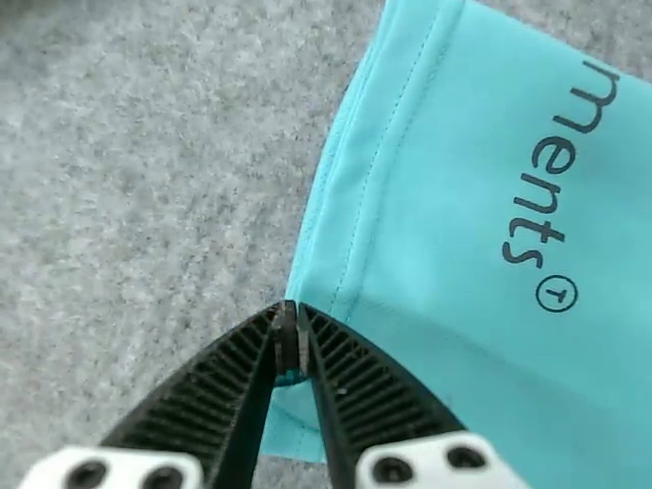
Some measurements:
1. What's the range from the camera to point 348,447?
3 inches.
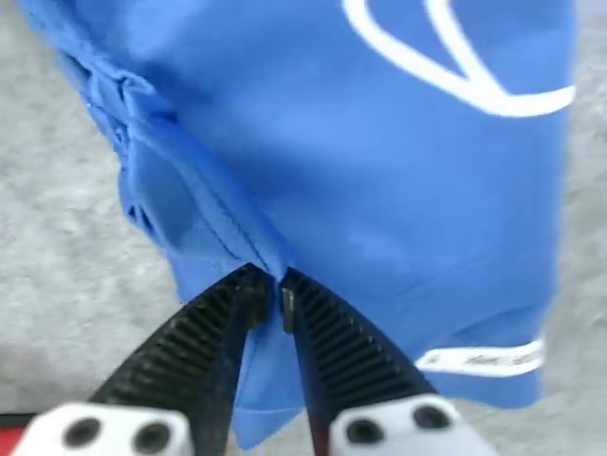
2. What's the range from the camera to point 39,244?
7 inches.
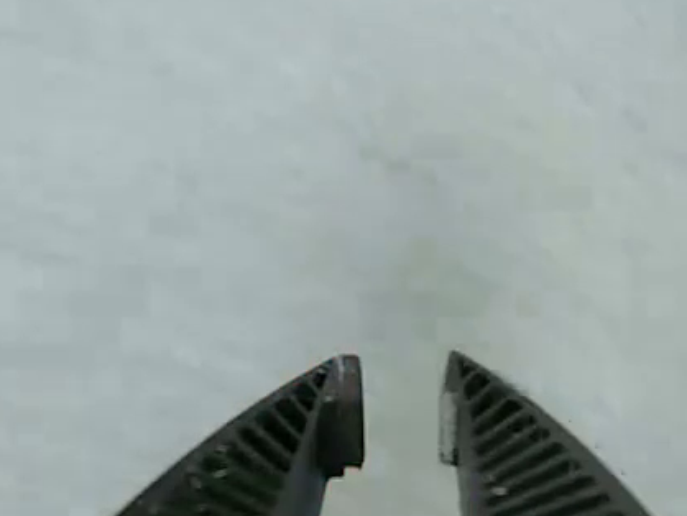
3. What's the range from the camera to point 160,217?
15 inches.
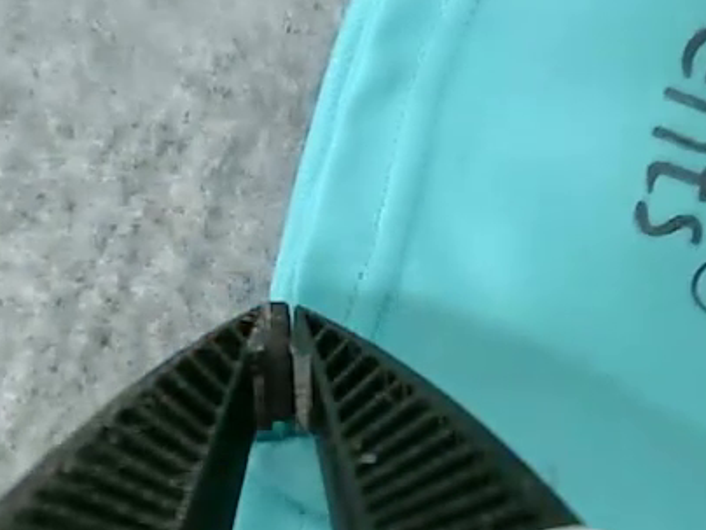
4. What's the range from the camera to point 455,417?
4 inches.
